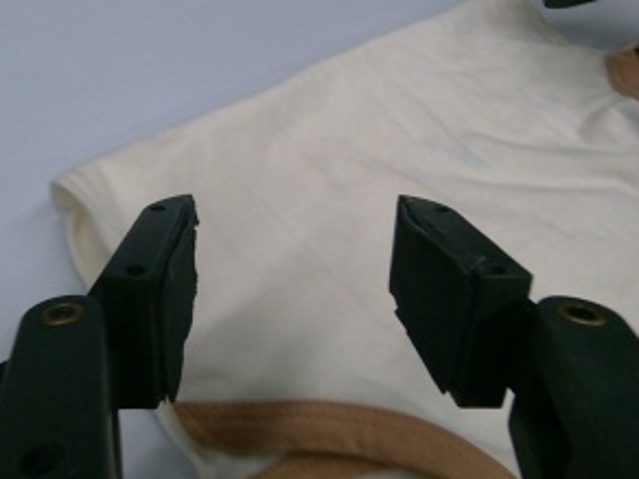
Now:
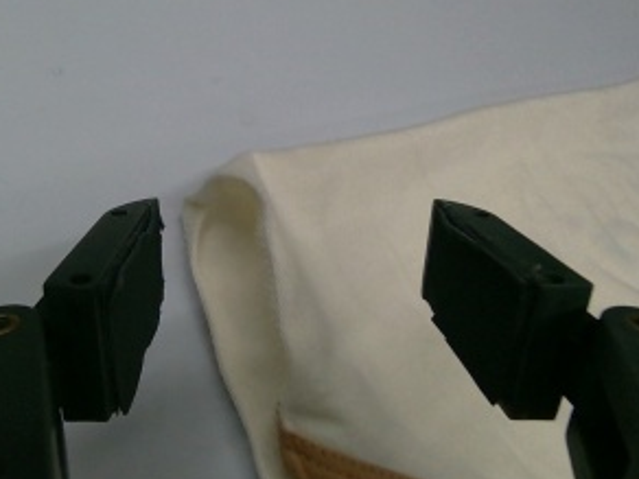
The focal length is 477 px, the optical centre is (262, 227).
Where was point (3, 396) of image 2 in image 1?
on the gripper
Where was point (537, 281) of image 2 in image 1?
on the gripper
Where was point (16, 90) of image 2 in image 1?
out of view
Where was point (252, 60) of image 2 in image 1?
out of view
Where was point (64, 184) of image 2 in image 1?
out of view
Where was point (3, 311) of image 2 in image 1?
on the gripper
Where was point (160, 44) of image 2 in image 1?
out of view
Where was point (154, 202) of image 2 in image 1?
on the gripper
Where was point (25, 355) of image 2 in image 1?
on the gripper
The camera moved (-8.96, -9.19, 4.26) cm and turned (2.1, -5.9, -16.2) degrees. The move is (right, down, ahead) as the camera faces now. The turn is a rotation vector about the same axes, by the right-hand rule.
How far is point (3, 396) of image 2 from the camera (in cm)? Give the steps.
Same point in image 1: it moves with the camera, so can't triangulate
Depth by eye ≈ 5.6 cm
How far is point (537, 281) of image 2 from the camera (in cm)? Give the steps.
Same point in image 1: it moves with the camera, so can't triangulate
Depth by eye ≈ 7.1 cm
